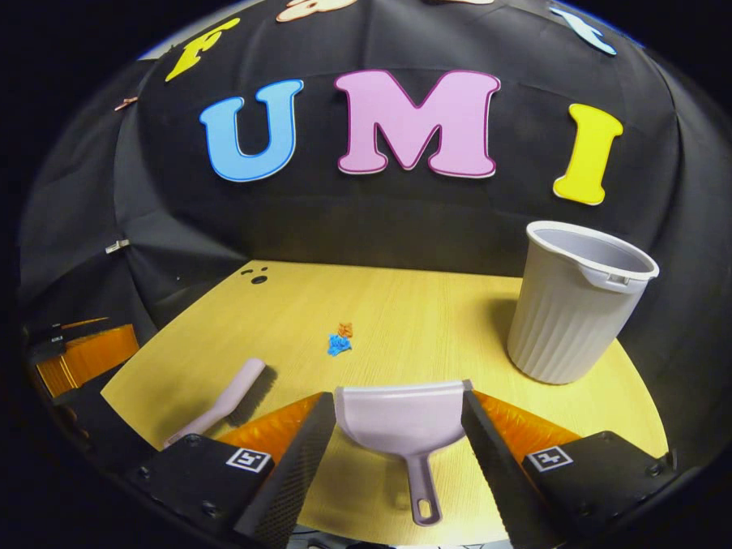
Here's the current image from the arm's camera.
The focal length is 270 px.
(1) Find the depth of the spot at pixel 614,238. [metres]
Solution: approx. 0.298 m
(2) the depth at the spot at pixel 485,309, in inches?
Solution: approx. 22.0 in
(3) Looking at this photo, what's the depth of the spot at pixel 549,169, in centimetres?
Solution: approx. 47.1 cm
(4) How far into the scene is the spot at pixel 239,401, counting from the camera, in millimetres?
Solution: approx. 292 mm
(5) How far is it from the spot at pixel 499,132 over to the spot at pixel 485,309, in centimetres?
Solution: approx. 48.4 cm
